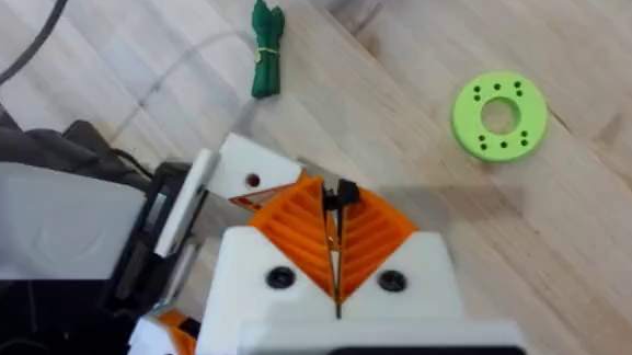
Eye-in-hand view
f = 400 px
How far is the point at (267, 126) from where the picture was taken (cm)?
44.0
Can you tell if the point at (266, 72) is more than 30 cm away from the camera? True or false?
true
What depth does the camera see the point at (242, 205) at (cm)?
26.6
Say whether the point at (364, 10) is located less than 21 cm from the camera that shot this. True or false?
false
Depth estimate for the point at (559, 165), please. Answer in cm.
39.1
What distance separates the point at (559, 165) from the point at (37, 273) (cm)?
43.0
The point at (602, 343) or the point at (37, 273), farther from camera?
point at (602, 343)
